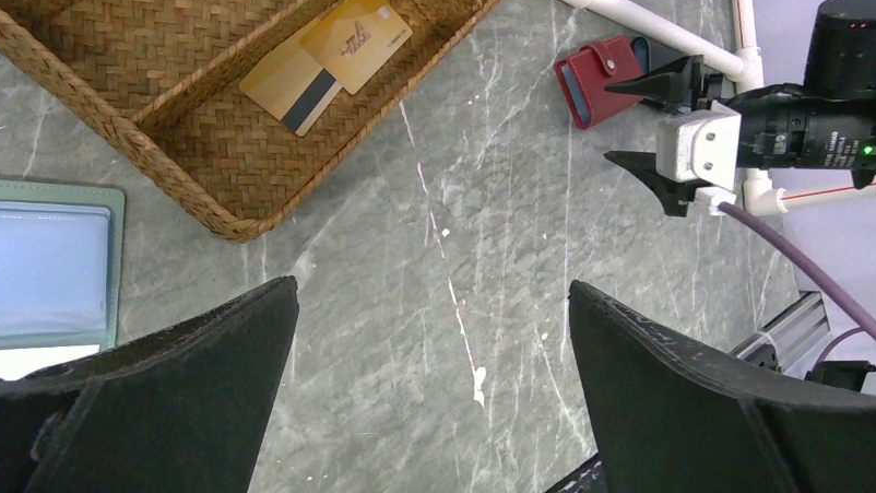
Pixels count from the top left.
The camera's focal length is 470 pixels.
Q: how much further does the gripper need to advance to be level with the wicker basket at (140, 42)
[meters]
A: 0.198 meters or so.
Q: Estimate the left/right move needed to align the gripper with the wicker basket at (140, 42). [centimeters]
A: For the wicker basket at (140, 42): 19.2 centimeters to the left.
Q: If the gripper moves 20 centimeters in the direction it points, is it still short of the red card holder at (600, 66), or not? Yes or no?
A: yes
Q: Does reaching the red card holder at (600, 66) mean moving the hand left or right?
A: Right.
